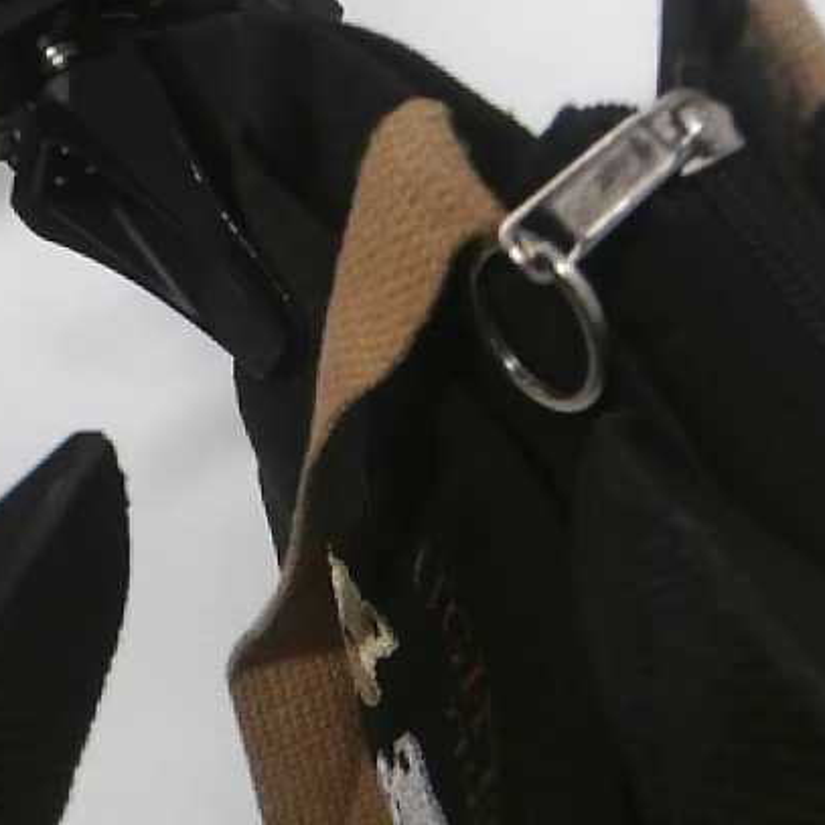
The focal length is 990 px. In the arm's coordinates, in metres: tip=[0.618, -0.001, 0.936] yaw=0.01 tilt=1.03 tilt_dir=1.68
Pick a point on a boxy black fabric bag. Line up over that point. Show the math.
Boxy black fabric bag: pixel (483, 663)
Where the gripper would land: (410, 658)
Offset right in the picture ≈ 0.013 m
Offset up in the picture ≈ -0.005 m
Picture right, in the arm's axes = (cos(yaw), sin(yaw)) = (cos(0.01), sin(0.01)) = (1.000, 0.010)
Picture up, in the arm's axes = (-sin(yaw), cos(yaw)) = (-0.010, 1.000)
Move = offset right × picture right + offset up × picture up = 0.013 × (1.000, 0.010) + (-0.005) × (-0.010, 1.000) = (0.013, -0.005) m
New position = tip + move = (0.618, -0.001) + (0.013, -0.005) = (0.631, -0.006) m
Distance to move = √(0.013² + (-0.005)²) = 0.014 m
Lined up already (within 0.02 m)? 0.014 < 0.02, so yes
